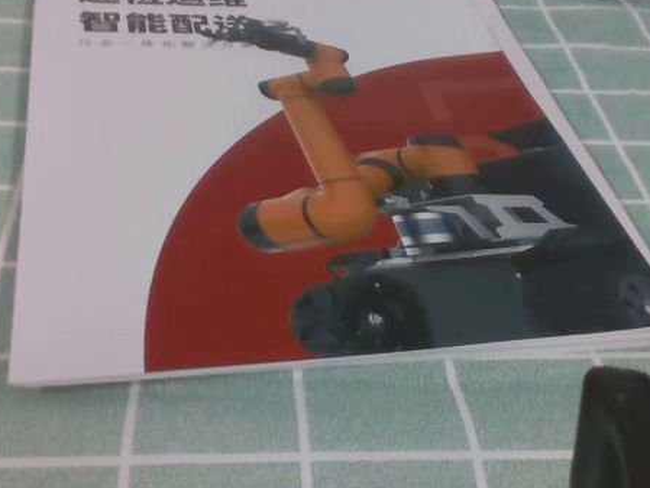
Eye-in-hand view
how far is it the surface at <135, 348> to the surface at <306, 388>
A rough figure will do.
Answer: The straight-line distance between the surface at <135, 348> and the surface at <306, 388> is 0.06 m.
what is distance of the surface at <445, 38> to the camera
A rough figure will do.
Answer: The scene depth at the surface at <445, 38> is 0.45 m.
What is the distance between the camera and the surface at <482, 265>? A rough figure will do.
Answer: The camera is separated from the surface at <482, 265> by 0.32 m.
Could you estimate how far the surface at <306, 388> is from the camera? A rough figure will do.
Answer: The surface at <306, 388> is at a depth of 0.27 m.
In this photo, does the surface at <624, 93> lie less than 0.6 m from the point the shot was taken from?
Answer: Yes
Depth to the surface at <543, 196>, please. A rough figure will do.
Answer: The scene depth at the surface at <543, 196> is 0.36 m.
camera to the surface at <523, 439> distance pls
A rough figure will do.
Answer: Along the camera's viewing axis, the surface at <523, 439> is 0.27 m out.
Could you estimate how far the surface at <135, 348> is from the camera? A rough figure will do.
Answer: The distance from the camera to the surface at <135, 348> is 0.28 m.
